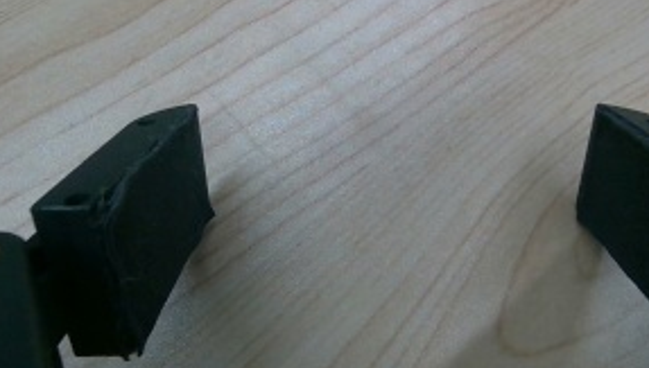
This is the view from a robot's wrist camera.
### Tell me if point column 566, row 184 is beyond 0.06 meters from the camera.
yes

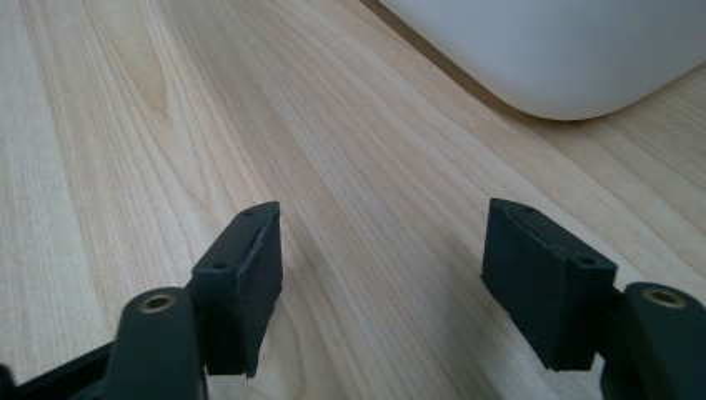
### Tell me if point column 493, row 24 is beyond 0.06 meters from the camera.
yes

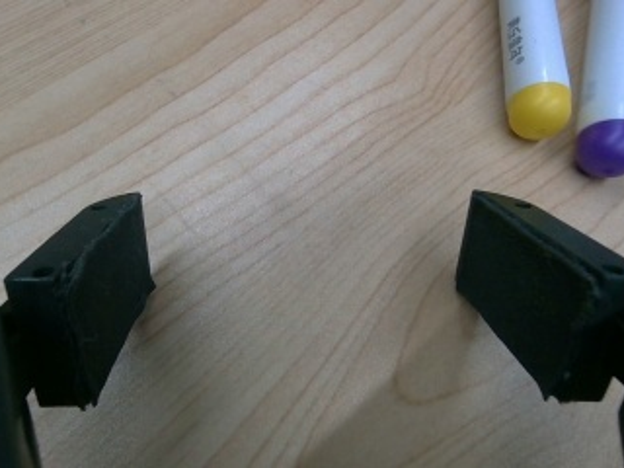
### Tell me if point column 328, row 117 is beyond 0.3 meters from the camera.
no

